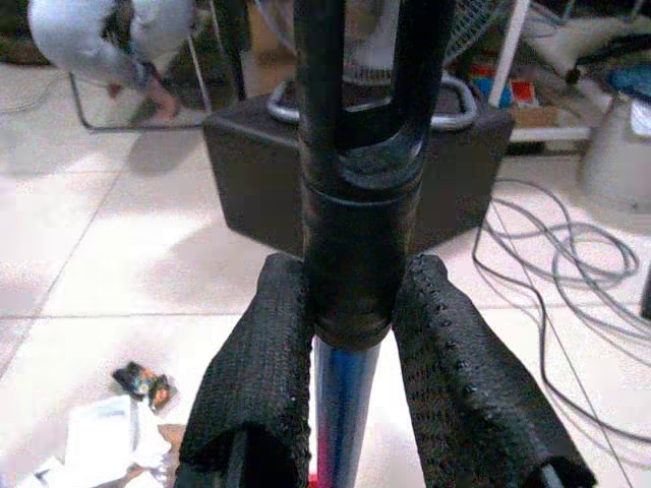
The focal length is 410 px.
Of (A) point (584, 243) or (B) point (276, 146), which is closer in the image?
(B) point (276, 146)

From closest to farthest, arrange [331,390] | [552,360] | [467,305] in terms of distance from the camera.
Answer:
[467,305], [331,390], [552,360]

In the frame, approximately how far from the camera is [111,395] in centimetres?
73.4

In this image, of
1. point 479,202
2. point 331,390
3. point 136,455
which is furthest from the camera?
point 479,202

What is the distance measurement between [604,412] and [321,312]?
819 mm

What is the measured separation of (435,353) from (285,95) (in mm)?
860

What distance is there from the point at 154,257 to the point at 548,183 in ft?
3.474

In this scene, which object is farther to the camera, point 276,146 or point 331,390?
point 276,146

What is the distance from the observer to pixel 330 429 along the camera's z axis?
0.136 meters

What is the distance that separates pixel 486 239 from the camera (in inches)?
38.99

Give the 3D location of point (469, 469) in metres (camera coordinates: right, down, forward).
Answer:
(0.020, 0.033, 0.058)

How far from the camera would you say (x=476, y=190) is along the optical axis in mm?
919

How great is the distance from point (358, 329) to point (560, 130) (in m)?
1.259

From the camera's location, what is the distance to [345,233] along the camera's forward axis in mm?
76

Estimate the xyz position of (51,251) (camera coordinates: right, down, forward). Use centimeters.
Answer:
(-67.5, 3.3, 99.4)

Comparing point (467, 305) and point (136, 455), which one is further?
point (136, 455)

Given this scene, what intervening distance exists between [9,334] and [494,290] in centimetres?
101.5

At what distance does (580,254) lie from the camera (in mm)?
951

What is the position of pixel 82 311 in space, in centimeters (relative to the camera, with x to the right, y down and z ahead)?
(-52.2, 15.7, 86.8)

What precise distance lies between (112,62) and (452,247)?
1.060m

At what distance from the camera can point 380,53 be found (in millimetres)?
745

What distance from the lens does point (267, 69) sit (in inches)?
45.27

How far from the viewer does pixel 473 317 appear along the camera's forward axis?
0.072 m
